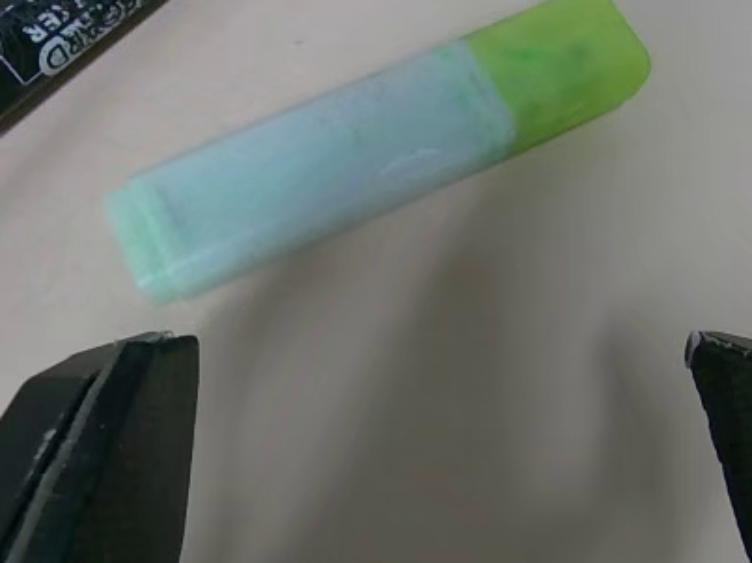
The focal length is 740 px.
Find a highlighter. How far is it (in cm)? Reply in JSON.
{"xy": [499, 92], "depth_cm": 14.7}
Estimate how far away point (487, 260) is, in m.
0.15
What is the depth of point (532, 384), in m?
0.14
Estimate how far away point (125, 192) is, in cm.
13.0
